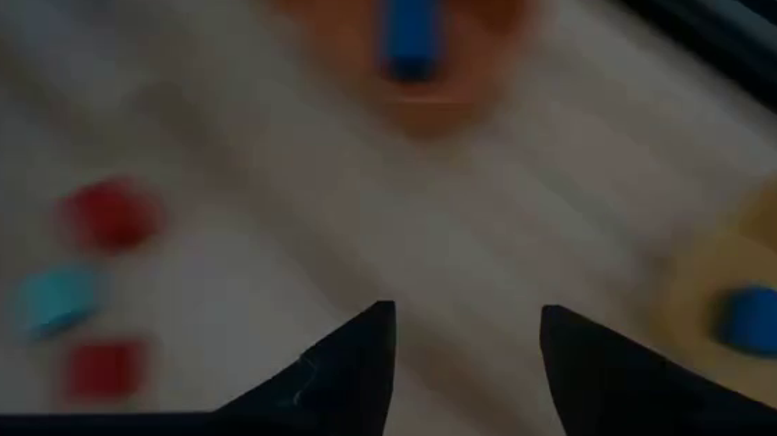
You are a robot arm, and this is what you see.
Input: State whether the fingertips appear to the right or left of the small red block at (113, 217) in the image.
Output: right
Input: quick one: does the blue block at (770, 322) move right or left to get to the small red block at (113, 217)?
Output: left
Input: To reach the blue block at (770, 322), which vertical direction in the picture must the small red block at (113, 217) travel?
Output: down
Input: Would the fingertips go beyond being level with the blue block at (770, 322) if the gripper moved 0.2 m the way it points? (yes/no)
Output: yes
